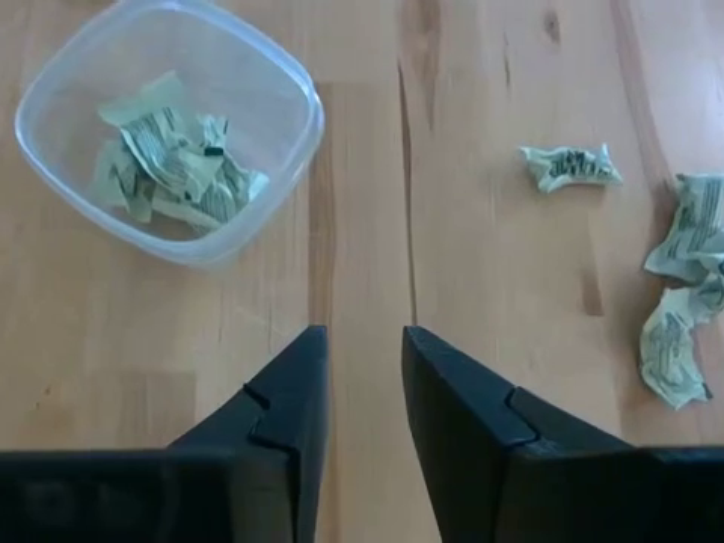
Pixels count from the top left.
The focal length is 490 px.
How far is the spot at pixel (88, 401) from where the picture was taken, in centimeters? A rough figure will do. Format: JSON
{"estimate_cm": 18}

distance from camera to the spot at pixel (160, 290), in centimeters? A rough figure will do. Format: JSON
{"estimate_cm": 19}

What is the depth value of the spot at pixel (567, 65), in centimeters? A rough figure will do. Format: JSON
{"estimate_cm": 26}

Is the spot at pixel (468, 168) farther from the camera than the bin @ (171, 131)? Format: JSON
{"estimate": true}

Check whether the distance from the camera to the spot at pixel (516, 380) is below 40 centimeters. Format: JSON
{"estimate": true}

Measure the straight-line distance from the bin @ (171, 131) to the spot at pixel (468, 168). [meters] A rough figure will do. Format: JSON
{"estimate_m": 0.13}

